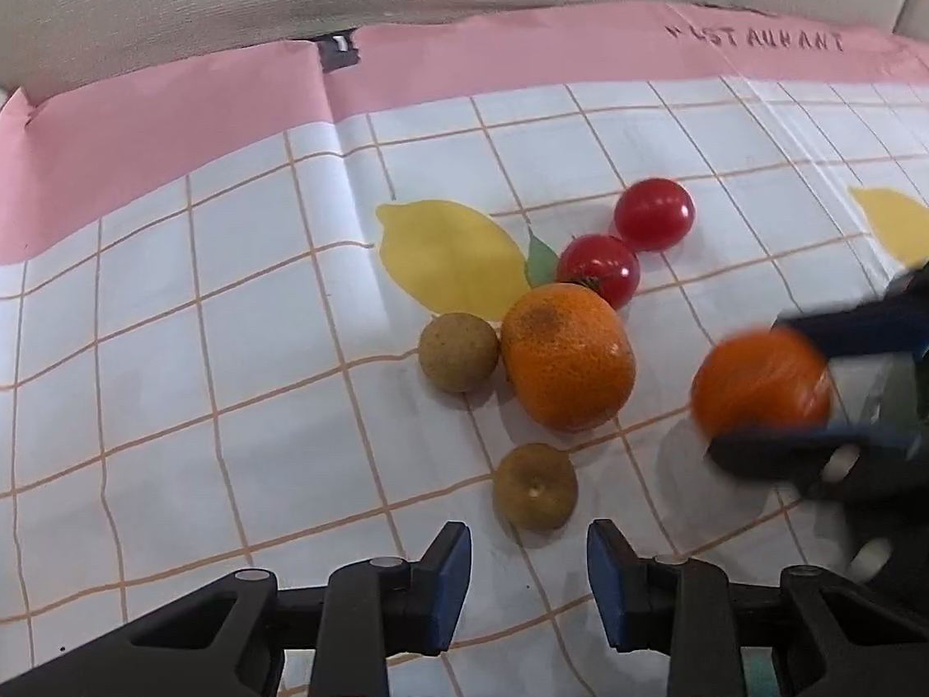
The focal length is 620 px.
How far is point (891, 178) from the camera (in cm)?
30.0
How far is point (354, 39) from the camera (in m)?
0.279
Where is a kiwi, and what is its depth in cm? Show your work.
Pixel: (460, 346)
Edge pixels: (418, 353), (499, 353)
Apparent span = 499 - 418 = 81 px
Actual span: about 2.6 cm
Distance from the camera = focal length * actual span / apparent span = 620 * 2.6 / 81 = 19.9 cm
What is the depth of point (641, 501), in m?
0.202
